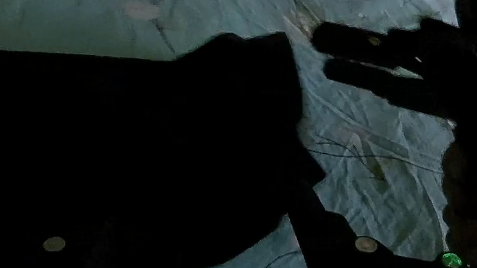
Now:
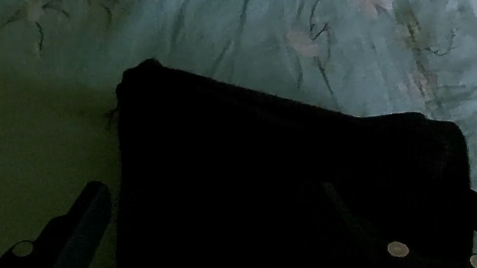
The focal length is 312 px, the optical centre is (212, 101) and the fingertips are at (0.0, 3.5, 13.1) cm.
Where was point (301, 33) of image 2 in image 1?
[138, 1]
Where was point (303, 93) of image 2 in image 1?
[133, 52]
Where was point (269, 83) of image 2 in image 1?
[102, 50]
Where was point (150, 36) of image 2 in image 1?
out of view
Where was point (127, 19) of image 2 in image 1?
out of view
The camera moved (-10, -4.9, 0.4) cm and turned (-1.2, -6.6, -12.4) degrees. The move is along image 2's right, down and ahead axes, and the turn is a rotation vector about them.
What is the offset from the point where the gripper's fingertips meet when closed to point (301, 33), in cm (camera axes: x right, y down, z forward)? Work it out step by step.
Match in image 1: (138, 1)
Lens distortion: small
Without the rotation = (138, 1) rotated by (1.2, 6.6, 12.4) degrees = (198, -14)
Disparity in x = 198 - 301 = -103 px
Pixels from centre = 198 - 212 = -14 px
Depth = (focal length * move right - pixels from centre * move ahead) / disparity = (312 * (-10) - (-14) * 0.4) / (-103) = (-3120 - (-5.6)) / (-103) = -3114.4 / (-103) = 30.2 cm
Right of the camera ≈ 9.0 cm
Down from the camera ≈ -6.9 cm
Offset = (right, down, depth) - fingertips = (9.0, -6.9, 30.2) - (0.0, 3.5, 13.1) = (9.0, -10.4, 17.1) cm
Between the fingers? no
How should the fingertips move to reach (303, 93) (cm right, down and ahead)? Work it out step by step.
Match in image 1: (133, 52)
Lens distortion: small
Without the rotation = (133, 52) rotated by (1.2, 6.6, 12.4) degrees = (183, 35)
Disparity in x = 183 - 303 = -120 px
Pixels from centre = 183 - 212 = -29 px
Depth = (focal length * move right - pixels from centre * move ahead) / disparity = (312 * (-10) - (-29) * 0.4) / (-120) = (-3120 - (-11.6)) / (-120) = -3108.4 / (-120) = 25.9 cm
Right of the camera ≈ 7.8 cm
Down from the camera ≈ -0.6 cm
Offset = (right, down, depth) - fingertips = (7.8, -0.6, 25.9) - (0.0, 3.5, 13.1) = (7.8, -4.1, 12.8) cm
Between the fingers? no
